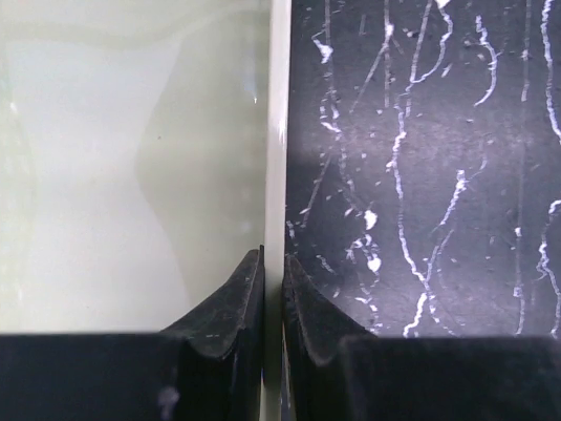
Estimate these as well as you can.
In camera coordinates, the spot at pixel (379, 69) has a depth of 192 mm.
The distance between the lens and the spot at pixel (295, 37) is 194 mm.
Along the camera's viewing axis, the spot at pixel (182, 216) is 203 mm out.
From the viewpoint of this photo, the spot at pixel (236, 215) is 202 mm away.
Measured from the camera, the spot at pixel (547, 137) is 188 mm away.
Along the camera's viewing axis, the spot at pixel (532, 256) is 194 mm out.
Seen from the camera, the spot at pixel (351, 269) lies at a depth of 203 mm.
